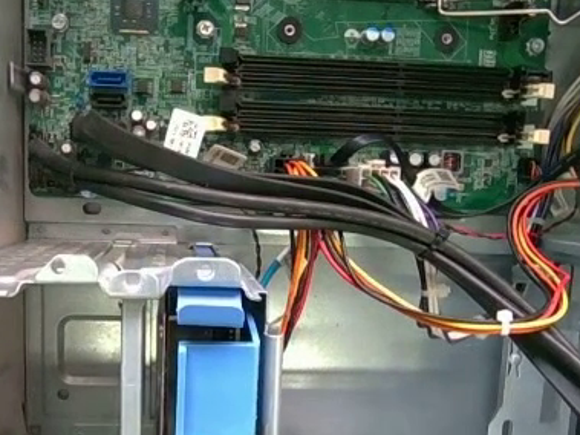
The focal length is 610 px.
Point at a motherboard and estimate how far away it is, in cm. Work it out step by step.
Pixel: (277, 20)
Edge pixels: (26, 51), (544, 56)
Apparent span = sqrt((544 - 26)**2 + (56 - 51)**2) = 518 px
True span ~ 24.2 cm
Distance = focal length * true span / apparent span = 610 * 24.2 / 518 = 28.5 cm
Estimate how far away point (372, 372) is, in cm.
32.4
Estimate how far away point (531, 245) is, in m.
0.260
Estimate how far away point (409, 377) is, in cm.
32.6
